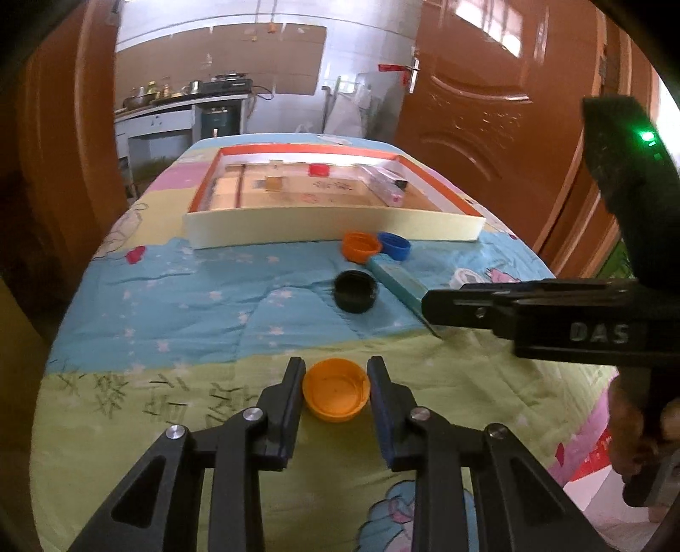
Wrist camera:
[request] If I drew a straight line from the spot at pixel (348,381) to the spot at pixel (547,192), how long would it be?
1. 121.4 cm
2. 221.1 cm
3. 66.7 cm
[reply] 3
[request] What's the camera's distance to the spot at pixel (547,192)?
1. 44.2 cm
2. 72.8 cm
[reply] 1
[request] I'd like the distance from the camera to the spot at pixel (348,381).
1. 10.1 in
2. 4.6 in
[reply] 2
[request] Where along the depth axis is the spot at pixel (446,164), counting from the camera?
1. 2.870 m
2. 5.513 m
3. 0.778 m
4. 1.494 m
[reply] 3
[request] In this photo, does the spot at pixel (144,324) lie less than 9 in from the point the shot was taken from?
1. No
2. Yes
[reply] 2
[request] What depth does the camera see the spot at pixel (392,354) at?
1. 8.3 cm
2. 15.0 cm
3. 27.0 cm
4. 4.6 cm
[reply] 2
